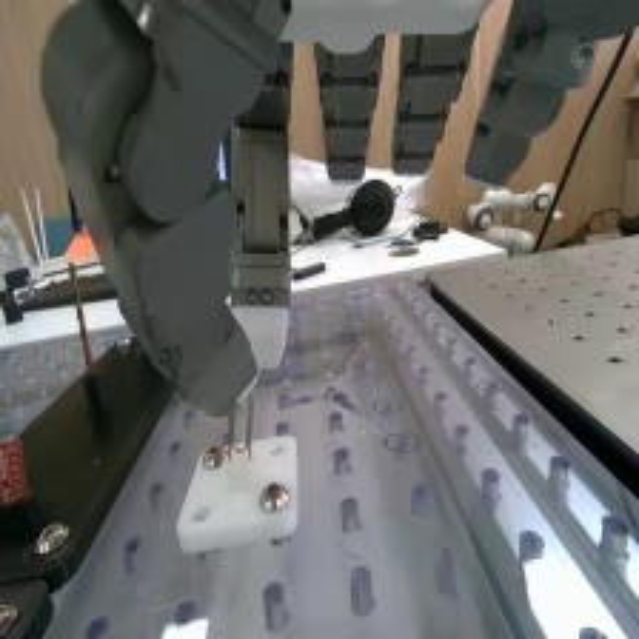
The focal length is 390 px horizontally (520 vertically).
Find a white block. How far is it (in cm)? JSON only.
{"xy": [238, 526], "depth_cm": 12.4}
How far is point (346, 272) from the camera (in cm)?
69.0
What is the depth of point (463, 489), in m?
0.133
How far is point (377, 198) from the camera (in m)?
0.920
